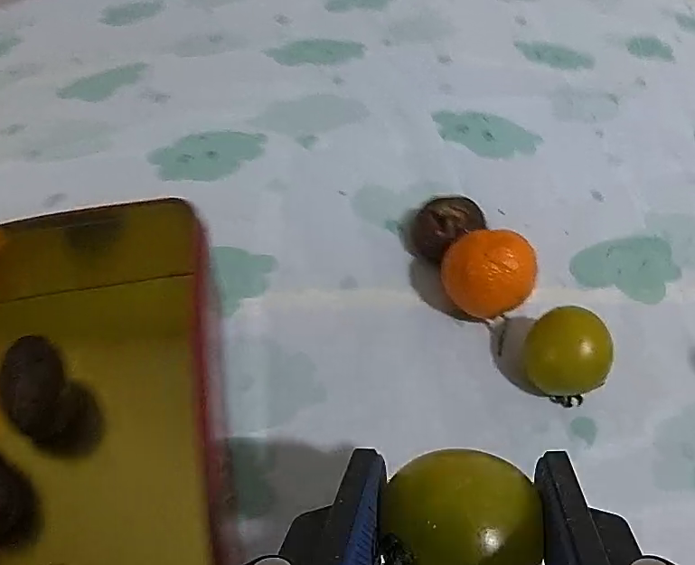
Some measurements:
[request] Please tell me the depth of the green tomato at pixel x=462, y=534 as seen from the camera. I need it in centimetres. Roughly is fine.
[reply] 9 centimetres
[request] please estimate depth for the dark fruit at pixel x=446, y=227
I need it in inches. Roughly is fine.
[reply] 10 inches
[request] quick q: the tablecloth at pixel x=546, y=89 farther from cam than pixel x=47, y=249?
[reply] yep
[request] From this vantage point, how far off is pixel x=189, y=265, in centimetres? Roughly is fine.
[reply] 24 centimetres
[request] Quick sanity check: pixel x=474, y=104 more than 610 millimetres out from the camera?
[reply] nope
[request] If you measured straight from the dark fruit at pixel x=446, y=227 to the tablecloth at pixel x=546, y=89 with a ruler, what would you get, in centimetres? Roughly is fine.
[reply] 19 centimetres
